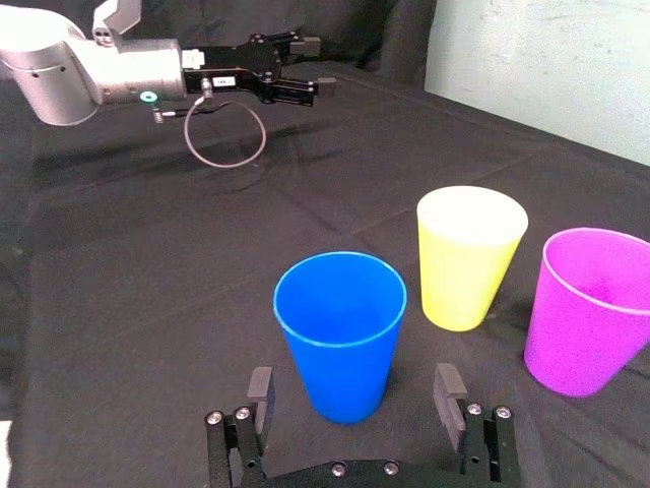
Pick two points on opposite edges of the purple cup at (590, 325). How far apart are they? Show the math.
Real size: about 9.5 cm
Edge pixels: (578, 396), (608, 230)
Apparent size = sqrt((608 - 578)^2 + (396 - 230)^2) = 169 px
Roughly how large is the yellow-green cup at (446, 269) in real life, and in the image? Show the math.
Real size: about 9.4 cm
Edge pixels: (425, 315), (485, 188)
Apparent size = sqrt((485 - 425)^2 + (315 - 188)^2) = 140 px
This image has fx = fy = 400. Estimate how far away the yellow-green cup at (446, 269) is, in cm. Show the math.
Depth = focal length * real size / apparent size = 400 * 9.4 / 140 = 26.9 cm
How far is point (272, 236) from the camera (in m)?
0.373
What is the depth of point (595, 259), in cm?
22.6
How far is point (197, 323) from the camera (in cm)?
29.3
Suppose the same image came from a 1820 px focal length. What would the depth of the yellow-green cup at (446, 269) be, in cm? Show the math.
Depth = focal length * real size / apparent size = 1820 * 9.4 / 140 = 122.2 cm
